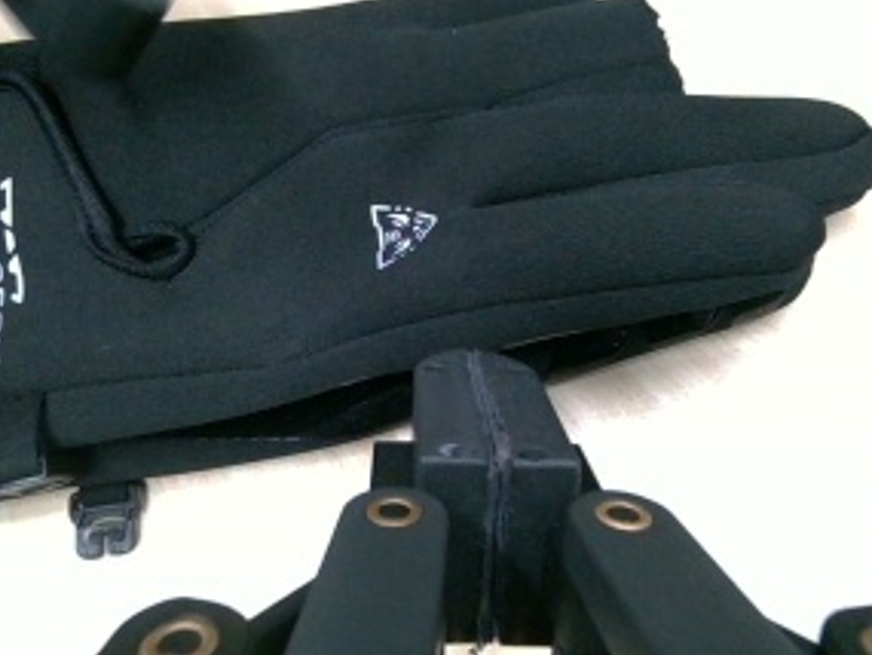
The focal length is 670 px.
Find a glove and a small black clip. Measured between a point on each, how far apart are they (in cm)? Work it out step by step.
Glove: at (163, 313), depth ≈ 13.4 cm
Small black clip: at (108, 506), depth ≈ 13.2 cm
Gap in the image plane ≈ 4.0 cm
Depth gap = 13.4 − 13.2 = 0.2 cm
Total distance = √(gap in the image plane² + depth gap²) = √(4.0² + 0.2²) = 4.0 cm
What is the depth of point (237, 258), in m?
0.14
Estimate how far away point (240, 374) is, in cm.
12.8
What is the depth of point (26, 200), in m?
0.15
